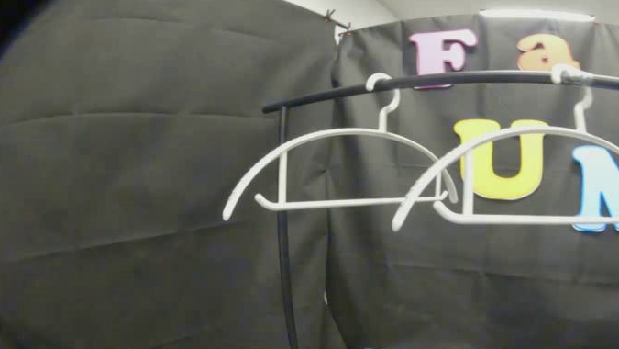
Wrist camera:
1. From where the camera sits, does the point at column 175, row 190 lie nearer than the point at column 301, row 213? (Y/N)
Y.
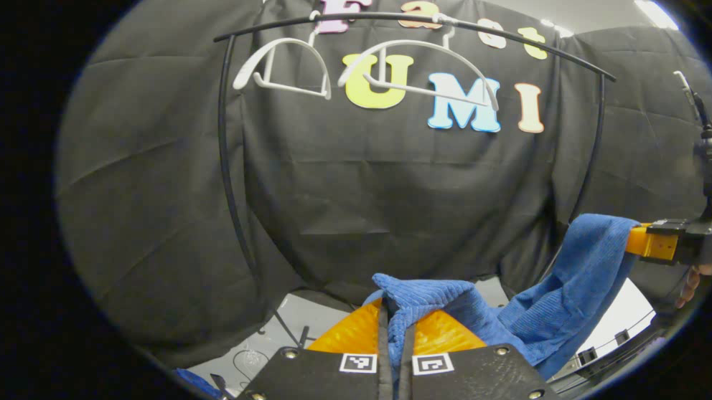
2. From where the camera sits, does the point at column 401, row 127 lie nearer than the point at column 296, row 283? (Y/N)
Y.
